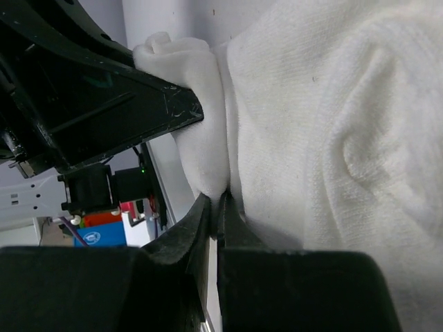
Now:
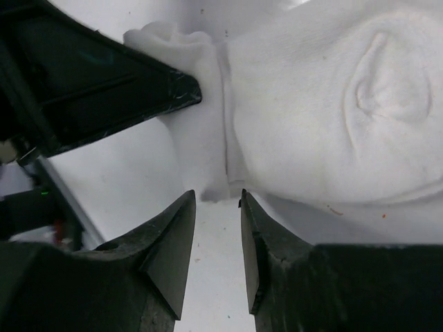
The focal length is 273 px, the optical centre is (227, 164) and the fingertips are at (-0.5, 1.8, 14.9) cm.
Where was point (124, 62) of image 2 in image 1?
[121, 82]
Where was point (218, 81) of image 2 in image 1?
[218, 93]
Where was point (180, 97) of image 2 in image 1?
[178, 115]
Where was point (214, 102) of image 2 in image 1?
[214, 118]
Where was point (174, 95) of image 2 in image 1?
[172, 113]
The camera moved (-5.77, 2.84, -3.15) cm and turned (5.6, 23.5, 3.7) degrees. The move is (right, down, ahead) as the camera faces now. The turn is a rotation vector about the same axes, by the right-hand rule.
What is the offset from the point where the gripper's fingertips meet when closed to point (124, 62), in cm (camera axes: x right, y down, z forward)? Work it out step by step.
In image 1: (121, 82)
Lens distortion: small
With the camera's turn undone = (121, 82) rotated by (-5.6, -23.5, -3.7) degrees = (-44, 103)
Parallax in x = -44 - 124 = -168 px
Pixels from centre = -44 - 227 = -271 px
Depth = (focal length * move right - pixels from centre * move ahead) / parallax = (273 * (-5.77) - (-271) * (-3.15)) / (-168) = (-1575.21 - 853.65) / (-168) = -2428.86 / (-168) = 14.5 cm
Right of the camera = (x - centre x) * depth / focal length = (124 - 227) * 14.5 / 273 = -5.5 cm
Down from the camera = (y - centre y) * depth / focal length = (62 - 164) * 14.5 / 273 = -5.4 cm
From the fingertips = (right, down, depth) - fingertips = (-5.5, -5.4, 14.5) - (-0.5, 1.8, 14.9) = (-5.0, -7.2, -0.4) cm
Between the fingers? no
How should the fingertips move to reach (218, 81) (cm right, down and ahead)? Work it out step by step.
In image 1: (218, 93)
Lens distortion: small
With the camera's turn undone = (218, 93) rotated by (-5.6, -23.5, -3.7) degrees = (95, 120)
Parallax in x = 95 - 218 = -123 px
Pixels from centre = 95 - 227 = -132 px
Depth = (focal length * move right - pixels from centre * move ahead) / parallax = (273 * (-5.77) - (-132) * (-3.15)) / (-123) = (-1575.21 - 415.8) / (-123) = -1991.01 / (-123) = 16.2 cm
Right of the camera = (x - centre x) * depth / focal length = (218 - 227) * 16.2 / 273 = -0.5 cm
Down from the camera = (y - centre y) * depth / focal length = (81 - 164) * 16.2 / 273 = -4.9 cm
From the fingertips = (right, down, depth) - fingertips = (-0.5, -4.9, 16.2) - (-0.5, 1.8, 14.9) = (0.0, -6.7, 1.3) cm
Between the fingers? no
